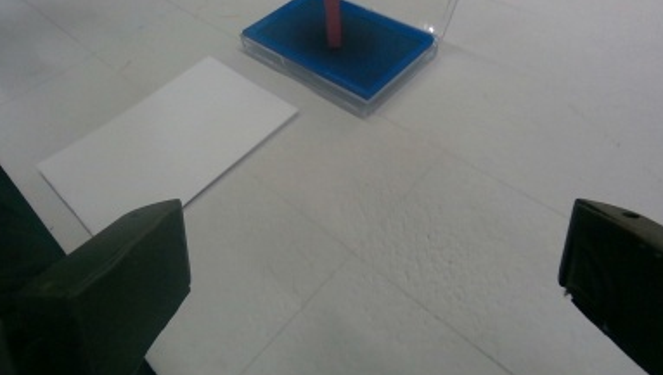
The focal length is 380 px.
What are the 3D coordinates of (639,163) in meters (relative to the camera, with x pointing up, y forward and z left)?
(0.015, 0.223, -0.187)

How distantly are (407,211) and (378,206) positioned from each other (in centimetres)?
1.7

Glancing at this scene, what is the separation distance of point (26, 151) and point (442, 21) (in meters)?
0.341

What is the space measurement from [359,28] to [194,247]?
0.681 feet

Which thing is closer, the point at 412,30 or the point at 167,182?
the point at 167,182

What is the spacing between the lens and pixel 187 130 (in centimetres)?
26.9

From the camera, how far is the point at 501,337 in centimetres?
17.4

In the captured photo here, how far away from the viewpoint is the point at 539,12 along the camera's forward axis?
1.046ft

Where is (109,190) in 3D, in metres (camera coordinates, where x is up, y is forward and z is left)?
(-0.002, 0.244, 0.142)

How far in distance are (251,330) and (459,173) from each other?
149mm

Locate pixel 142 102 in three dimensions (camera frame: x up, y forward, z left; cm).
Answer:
(6.5, 29.1, 14.4)

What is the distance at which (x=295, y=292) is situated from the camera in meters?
0.195

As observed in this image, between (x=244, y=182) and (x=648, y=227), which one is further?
(x=244, y=182)

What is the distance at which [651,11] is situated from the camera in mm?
308

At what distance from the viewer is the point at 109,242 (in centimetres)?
7.0

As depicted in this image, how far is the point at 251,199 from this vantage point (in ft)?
0.760

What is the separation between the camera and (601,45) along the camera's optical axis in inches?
11.34

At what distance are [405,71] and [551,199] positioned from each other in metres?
0.130

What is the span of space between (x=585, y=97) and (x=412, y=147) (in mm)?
131

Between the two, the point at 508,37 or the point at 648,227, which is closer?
the point at 648,227

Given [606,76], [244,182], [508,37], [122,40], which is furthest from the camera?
[122,40]

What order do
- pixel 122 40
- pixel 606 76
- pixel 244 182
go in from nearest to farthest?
pixel 244 182 → pixel 606 76 → pixel 122 40

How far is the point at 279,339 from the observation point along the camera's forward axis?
18.3 centimetres
